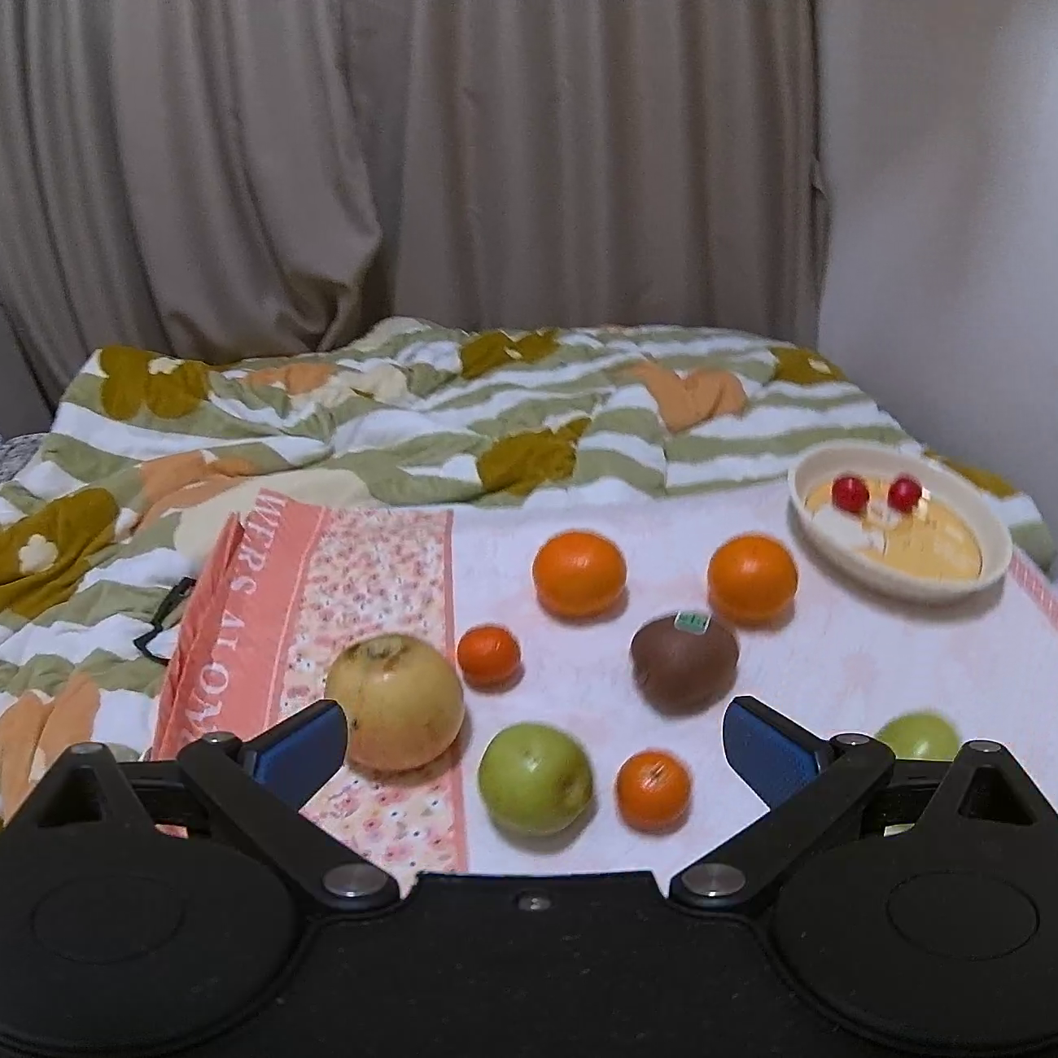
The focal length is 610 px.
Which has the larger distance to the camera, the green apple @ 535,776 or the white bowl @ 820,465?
the white bowl
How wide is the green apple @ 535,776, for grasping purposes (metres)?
0.051 metres
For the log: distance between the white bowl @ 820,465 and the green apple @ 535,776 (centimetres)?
38.1 centimetres
